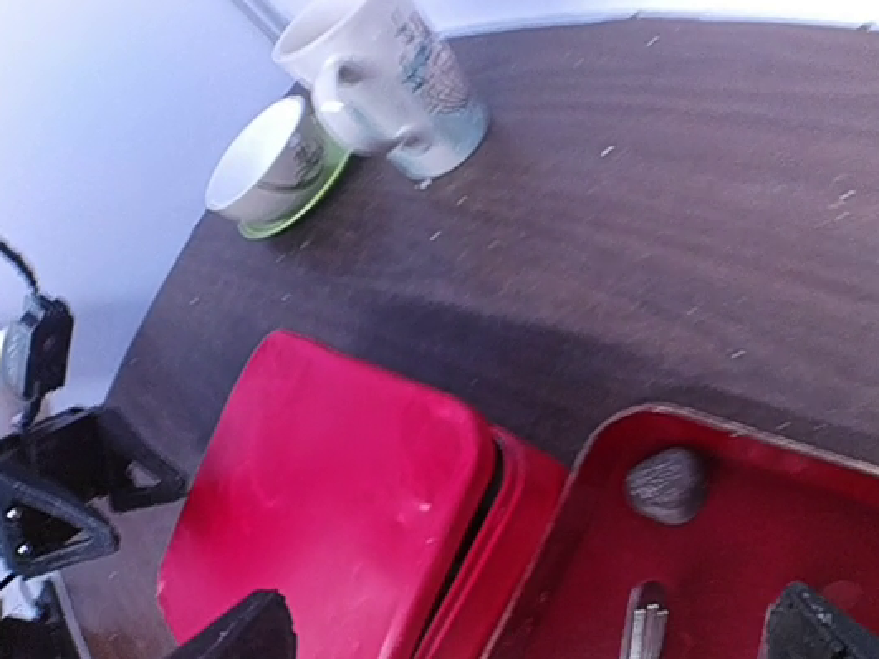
Suppose the shallow red tray at 869,537 gets flicked horizontally so it leaves the picture as soon as possible. Does it go right or left?
Right.
As the wrist camera sees it, which direction, left or right, takes the gripper away from contact with the cup?
Right.
Was the camera aimed too far right to have the shallow red tray at 869,537 centred?
No.
If the gripper must move away from the cup, should it shift left or right in this view?
Right.
